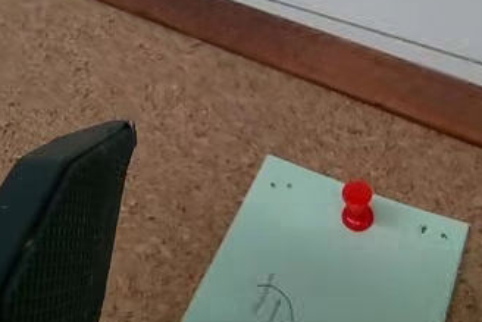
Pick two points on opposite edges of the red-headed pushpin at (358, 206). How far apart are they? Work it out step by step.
Physical span ≈ 1.1 cm
Opposite edges: (358, 181), (358, 230)
Span in the image = 230 - 181 = 49 px
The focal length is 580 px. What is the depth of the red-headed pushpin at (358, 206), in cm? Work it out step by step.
Depth = focal length · physical span / span in the image = 580 · 1.1 / 49 = 13.0 cm
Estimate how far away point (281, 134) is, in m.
0.152
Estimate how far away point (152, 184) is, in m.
0.143
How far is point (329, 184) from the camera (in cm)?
14.2
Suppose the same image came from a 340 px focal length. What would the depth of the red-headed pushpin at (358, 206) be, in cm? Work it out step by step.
Depth = focal length · physical span / span in the image = 340 · 1.1 / 49 = 7.6 cm
